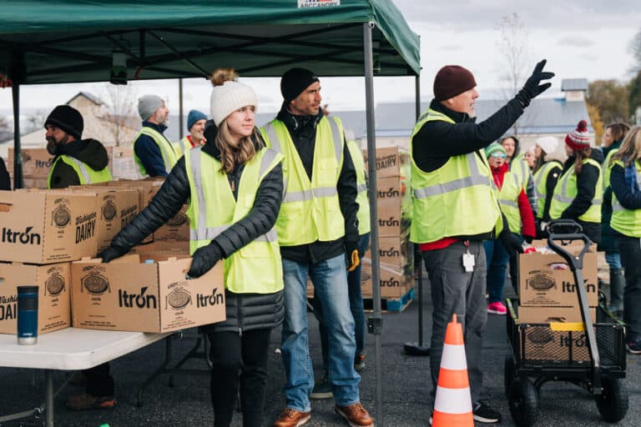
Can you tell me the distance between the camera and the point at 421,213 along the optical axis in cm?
454

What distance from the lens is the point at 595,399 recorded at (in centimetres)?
478

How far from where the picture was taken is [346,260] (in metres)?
4.70

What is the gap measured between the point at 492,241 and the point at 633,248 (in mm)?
2111

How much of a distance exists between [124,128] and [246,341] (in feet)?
116

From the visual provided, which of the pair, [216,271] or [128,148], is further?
[128,148]

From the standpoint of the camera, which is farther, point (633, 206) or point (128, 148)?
point (128, 148)

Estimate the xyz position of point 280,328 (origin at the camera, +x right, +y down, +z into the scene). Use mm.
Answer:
(-424, 1201, 7797)

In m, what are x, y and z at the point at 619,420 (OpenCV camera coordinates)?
(1.85, 1.28, 4.59)

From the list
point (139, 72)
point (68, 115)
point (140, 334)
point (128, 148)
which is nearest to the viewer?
point (140, 334)

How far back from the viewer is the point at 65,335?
3.59m

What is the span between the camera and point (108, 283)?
3.70m

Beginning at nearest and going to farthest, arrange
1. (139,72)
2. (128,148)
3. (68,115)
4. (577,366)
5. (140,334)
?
(140,334) < (577,366) < (68,115) < (139,72) < (128,148)

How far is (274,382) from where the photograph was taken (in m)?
5.56

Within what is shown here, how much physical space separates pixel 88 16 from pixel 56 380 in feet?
10.1

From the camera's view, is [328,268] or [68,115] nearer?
[328,268]

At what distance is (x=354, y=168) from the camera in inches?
183

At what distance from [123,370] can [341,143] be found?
109 inches

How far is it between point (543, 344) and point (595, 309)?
2.16 ft

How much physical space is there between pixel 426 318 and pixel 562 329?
3.72 metres

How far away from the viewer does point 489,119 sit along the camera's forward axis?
412cm

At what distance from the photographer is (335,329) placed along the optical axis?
4.50 m

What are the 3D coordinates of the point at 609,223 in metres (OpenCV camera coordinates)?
(2.65, 0.09, 6.84)
